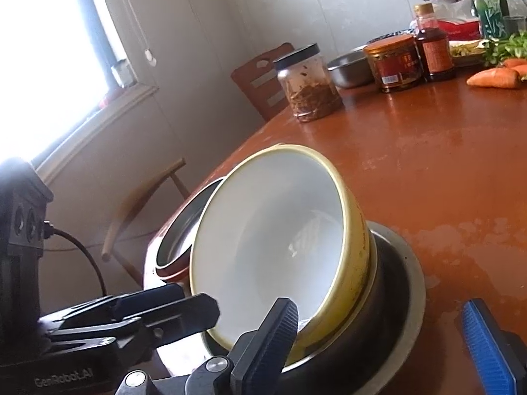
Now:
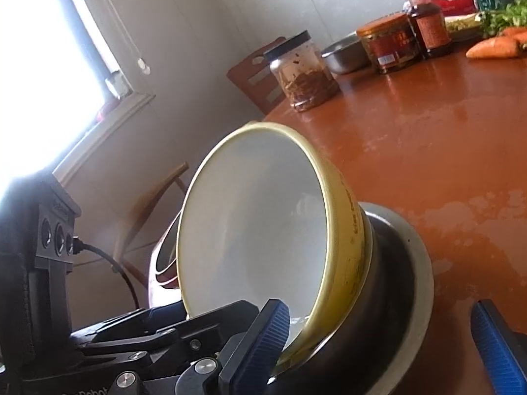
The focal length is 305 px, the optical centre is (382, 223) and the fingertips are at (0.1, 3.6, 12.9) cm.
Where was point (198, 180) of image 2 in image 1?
[221, 189]
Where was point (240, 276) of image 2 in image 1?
[248, 279]
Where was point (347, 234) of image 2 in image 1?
[357, 249]
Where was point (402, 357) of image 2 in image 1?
[398, 354]
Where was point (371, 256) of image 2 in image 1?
[375, 269]
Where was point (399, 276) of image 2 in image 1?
[394, 288]
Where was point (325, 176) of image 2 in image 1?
[346, 200]
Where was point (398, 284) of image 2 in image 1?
[393, 295]
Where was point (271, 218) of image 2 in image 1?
[286, 225]
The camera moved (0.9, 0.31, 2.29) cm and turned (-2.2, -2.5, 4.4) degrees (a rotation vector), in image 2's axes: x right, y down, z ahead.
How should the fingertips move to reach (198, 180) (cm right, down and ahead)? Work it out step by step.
In image 1: (221, 189)
Lens distortion: too large to triangulate
Depth: about 15.0 cm
Right of the camera: about -10.6 cm
Down from the camera: about -2.5 cm
From the fingertips = (right, down, depth) - fingertips = (-10.6, -2.5, 15.0) - (0.1, 3.6, 12.9) = (-10.7, -6.1, 2.1) cm
Between the fingers? no
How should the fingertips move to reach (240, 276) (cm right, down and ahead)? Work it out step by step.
In image 1: (248, 279)
Lens distortion: too large to triangulate
Depth: about 16.7 cm
Right of the camera: about -8.6 cm
Down from the camera: about 3.2 cm
From the fingertips = (right, down, depth) - fingertips = (-8.6, 3.2, 16.7) - (0.1, 3.6, 12.9) = (-8.7, -0.4, 3.8) cm
Between the fingers? no
